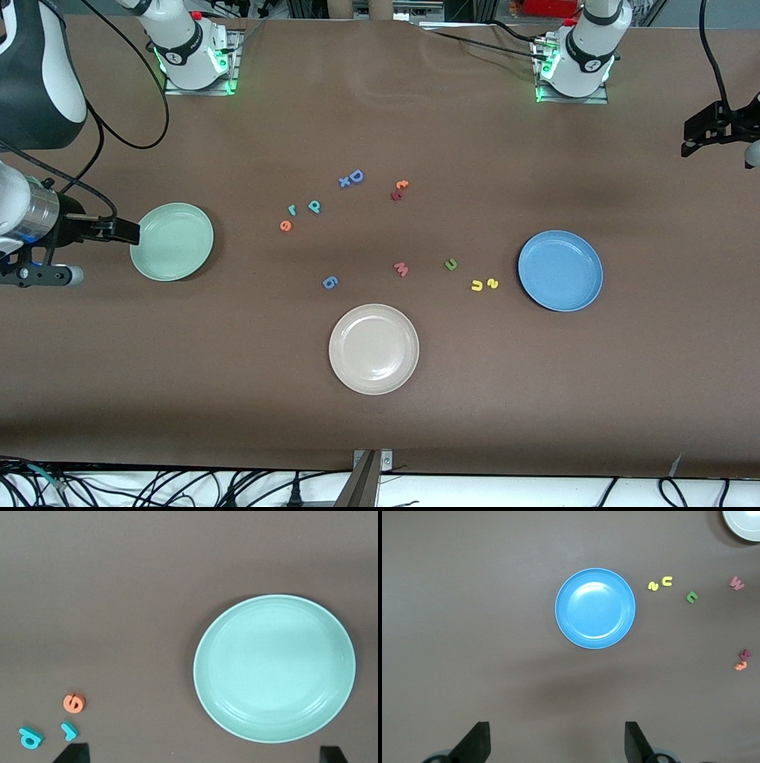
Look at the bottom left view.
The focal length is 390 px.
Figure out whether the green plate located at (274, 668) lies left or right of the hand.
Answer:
Right.
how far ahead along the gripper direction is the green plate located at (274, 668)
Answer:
33.1 cm.
